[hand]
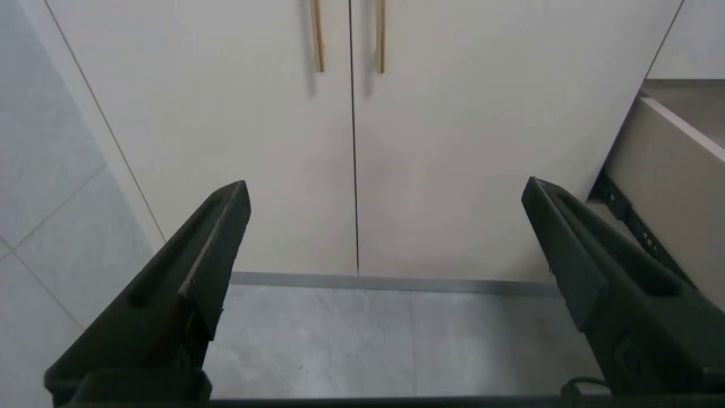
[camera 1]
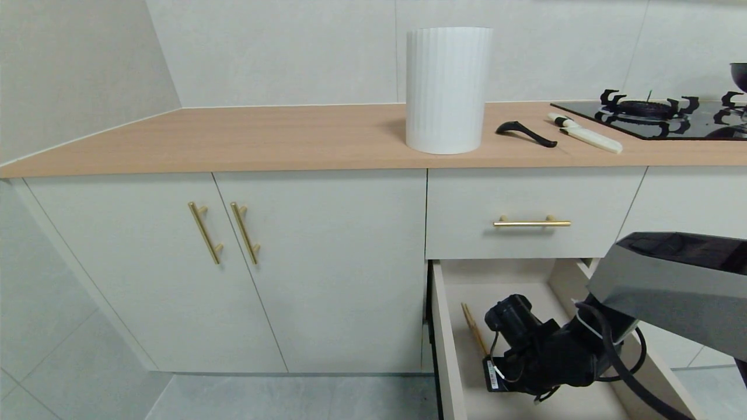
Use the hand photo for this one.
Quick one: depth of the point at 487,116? Somewhere near 55.8 cm.
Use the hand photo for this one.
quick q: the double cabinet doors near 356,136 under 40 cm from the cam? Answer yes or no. No
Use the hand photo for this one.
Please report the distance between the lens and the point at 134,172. That's 64.5 cm.
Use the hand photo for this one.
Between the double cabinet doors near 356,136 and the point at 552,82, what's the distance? About 29.3 cm, straight-line.
